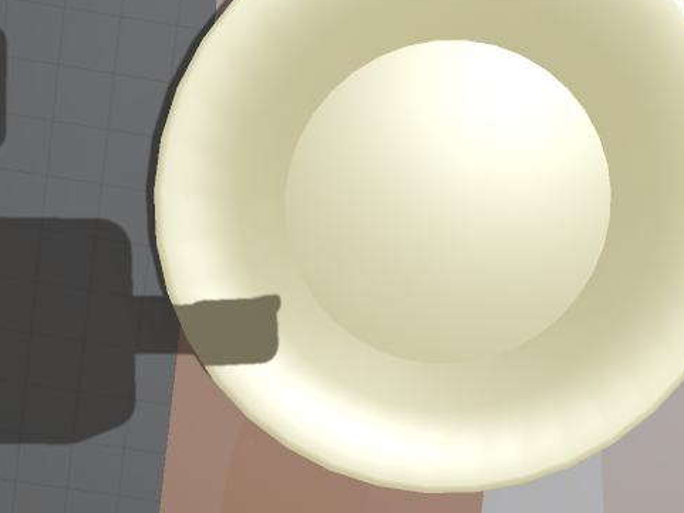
Query: depth of the plate seen at 454,199
Tell me briefly.
Result: It's roughly 342 mm from the lens.
Query: What depth would a depth sensor at the camera report for the spot at 137,148? Tell me briefly.
Result: 339 mm or so.
Query: How far does the spot at 162,338 lie from the point of view of this shot? Tell me briefly.
Result: Estimated at 353 mm.
Query: How much distance separates the camera from the spot at 433,49? Tell me briefly.
Result: Roughly 331 mm from the viewpoint.
Query: What's the range from the camera to the spot at 536,76? Tell me briefly.
Result: Roughly 334 mm from the viewpoint.
Query: Could you estimate how far the spot at 295,412 is from the camera? Tell me briefly.
Result: Depth: 341 mm.
Query: So is the spot at 286,444 further from the camera than 600 mm, would you say? Return a boolean.
Result: False
Query: depth of the spot at 43,471
Tell me briefly.
Result: 361 mm or so.
